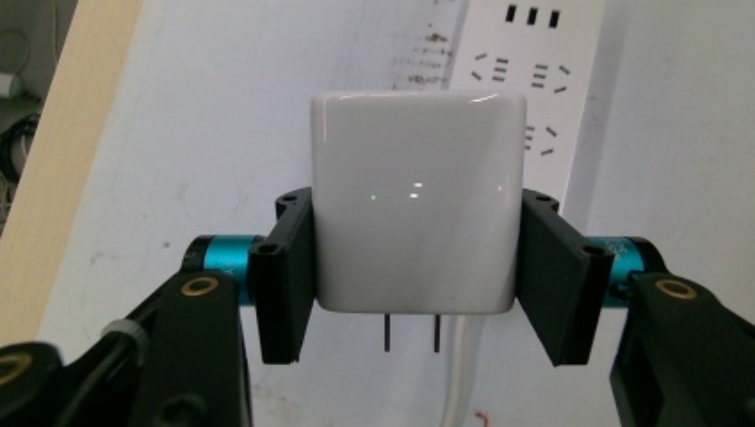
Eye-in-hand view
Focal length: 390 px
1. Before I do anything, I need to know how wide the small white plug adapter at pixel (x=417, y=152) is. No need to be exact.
The small white plug adapter at pixel (x=417, y=152) is roughly 0.05 m across.
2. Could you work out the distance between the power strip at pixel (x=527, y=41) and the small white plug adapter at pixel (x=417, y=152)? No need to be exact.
A string stretched from the power strip at pixel (x=527, y=41) to the small white plug adapter at pixel (x=417, y=152) would measure 0.22 m.
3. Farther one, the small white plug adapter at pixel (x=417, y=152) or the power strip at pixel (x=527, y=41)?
Comparing the small white plug adapter at pixel (x=417, y=152) with the power strip at pixel (x=527, y=41), the object at greater depth is the power strip.
